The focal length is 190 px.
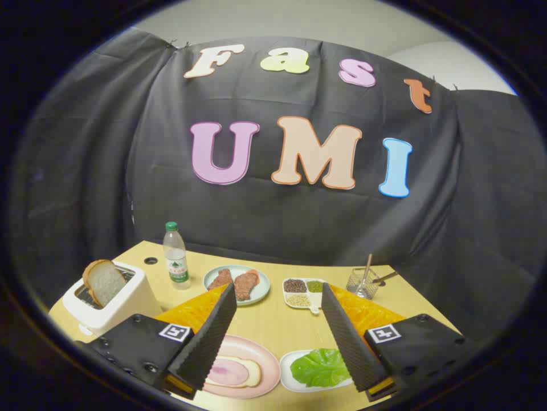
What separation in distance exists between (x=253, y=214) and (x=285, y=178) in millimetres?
226

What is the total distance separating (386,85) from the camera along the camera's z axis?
65.8 cm

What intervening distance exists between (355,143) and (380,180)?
22.3 cm

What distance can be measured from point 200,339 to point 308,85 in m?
0.97

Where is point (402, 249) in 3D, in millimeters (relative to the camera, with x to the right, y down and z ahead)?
(627, 243, 731)

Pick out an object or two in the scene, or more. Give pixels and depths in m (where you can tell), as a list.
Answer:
- water bottle (175, 256)
- white tray (286, 369)
- table (271, 325): 0.374 m
- wire holder (363, 281)
- leafy greens (319, 367)
- toaster (113, 306)

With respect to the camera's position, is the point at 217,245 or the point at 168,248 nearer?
the point at 168,248

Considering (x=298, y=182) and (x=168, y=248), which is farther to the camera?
(x=298, y=182)

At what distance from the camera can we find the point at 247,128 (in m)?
0.74

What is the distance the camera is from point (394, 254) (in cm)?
73.9

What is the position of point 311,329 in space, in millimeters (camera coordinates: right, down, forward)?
(88, 352, 362)

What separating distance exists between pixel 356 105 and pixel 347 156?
1.010ft

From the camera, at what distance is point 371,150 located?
0.73 m

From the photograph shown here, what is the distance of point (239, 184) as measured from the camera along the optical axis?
0.80m

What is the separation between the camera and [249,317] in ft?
1.31

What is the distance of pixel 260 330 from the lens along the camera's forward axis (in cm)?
35.1

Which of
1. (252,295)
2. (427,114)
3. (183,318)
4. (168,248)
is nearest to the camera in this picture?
(183,318)

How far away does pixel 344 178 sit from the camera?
75.9 cm
